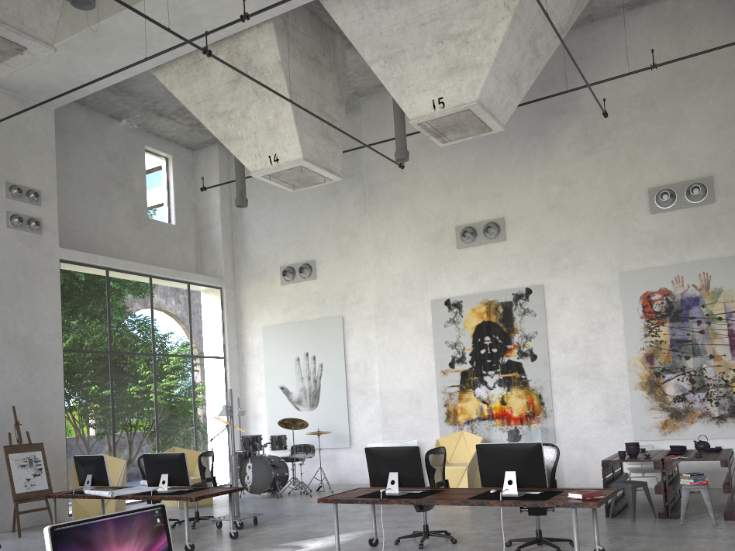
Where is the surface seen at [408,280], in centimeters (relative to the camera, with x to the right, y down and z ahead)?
(88, 13, 1448)

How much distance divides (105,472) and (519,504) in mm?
6420

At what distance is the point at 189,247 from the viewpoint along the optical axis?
57.0 ft

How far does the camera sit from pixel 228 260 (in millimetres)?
17351

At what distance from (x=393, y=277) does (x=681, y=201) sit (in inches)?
226

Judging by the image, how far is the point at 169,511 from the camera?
12.5 m

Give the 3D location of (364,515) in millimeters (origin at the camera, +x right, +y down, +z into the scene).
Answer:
(-47, 3820, 10481)

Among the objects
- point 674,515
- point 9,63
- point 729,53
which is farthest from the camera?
point 729,53

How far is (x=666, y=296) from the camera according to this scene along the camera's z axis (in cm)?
1187

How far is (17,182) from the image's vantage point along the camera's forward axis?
41.7ft

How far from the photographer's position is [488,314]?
13464 millimetres

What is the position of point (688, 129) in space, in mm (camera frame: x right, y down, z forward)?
(5550, -2495, 12147)

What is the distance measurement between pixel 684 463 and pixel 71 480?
1081 centimetres

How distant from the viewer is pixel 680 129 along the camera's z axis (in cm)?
1221

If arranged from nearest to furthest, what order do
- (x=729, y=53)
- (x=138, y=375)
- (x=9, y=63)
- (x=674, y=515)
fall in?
(x=9, y=63)
(x=674, y=515)
(x=729, y=53)
(x=138, y=375)

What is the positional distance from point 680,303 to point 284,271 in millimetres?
8842

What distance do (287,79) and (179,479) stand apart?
6.45 m

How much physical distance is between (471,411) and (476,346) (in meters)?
1.31

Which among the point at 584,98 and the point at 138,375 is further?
the point at 138,375

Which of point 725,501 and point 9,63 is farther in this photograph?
point 725,501

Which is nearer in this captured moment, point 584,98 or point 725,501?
point 725,501

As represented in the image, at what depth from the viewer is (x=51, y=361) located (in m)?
12.6

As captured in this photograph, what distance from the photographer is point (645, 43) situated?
1274 cm
